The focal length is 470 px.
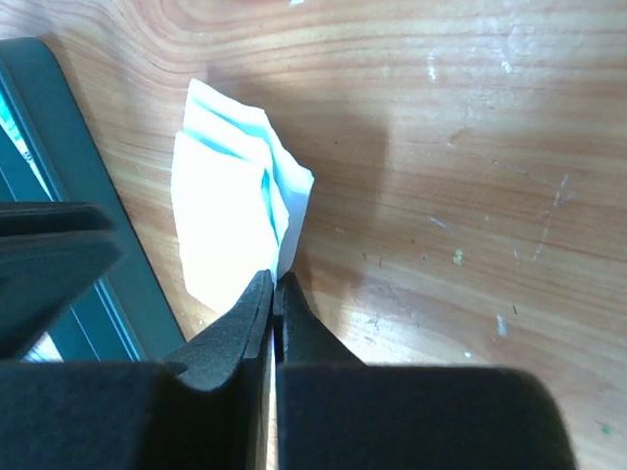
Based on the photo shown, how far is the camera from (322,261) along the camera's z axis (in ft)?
0.51

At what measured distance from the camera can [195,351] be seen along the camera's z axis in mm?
84

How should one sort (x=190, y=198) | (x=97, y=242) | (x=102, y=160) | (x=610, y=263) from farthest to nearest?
(x=102, y=160), (x=190, y=198), (x=97, y=242), (x=610, y=263)

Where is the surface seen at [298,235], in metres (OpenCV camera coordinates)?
(-0.005, 0.000, 0.147)

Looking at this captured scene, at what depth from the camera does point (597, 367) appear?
110 mm

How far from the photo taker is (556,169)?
9.6 centimetres

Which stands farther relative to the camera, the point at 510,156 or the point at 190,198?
the point at 190,198

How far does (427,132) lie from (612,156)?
3.8cm

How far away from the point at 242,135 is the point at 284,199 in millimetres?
24

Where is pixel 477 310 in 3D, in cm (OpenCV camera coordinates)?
(4.3, 2.0, 12.4)

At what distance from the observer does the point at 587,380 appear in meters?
0.11

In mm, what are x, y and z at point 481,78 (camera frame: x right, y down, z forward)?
(35, -33, 98)

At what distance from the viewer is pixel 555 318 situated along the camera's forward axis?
0.11 metres

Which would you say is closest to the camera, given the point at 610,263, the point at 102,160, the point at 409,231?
the point at 610,263

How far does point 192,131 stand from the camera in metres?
0.16

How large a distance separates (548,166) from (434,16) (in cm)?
3.9

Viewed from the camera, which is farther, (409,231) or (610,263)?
(409,231)

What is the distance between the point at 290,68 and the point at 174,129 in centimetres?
6.7

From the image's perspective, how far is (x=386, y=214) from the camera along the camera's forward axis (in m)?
0.13

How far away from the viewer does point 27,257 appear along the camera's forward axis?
5.33 inches

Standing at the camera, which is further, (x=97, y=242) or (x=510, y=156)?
(x=97, y=242)

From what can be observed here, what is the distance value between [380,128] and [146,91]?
0.342 ft

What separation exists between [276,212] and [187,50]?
0.06 metres
